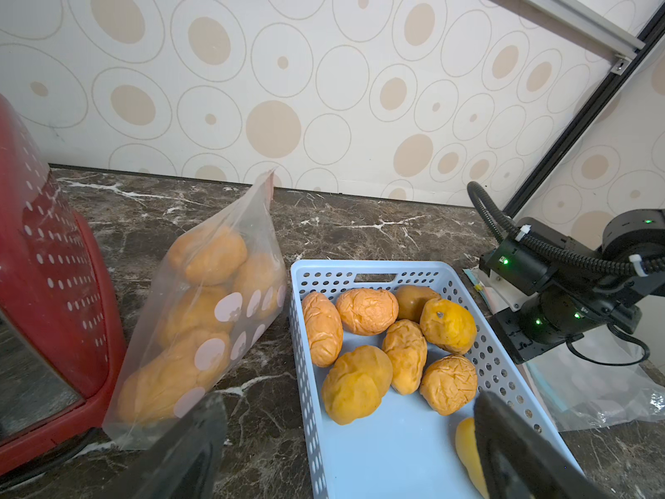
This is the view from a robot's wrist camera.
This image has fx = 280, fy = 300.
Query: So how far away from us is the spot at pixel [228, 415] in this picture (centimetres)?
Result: 29.3
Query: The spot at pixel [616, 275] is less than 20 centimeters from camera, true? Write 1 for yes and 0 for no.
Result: 0
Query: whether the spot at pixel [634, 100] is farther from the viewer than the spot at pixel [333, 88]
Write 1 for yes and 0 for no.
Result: 1
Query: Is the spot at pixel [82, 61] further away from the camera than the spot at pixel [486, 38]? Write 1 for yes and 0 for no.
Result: 0
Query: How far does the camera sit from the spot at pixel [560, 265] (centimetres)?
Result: 27.8
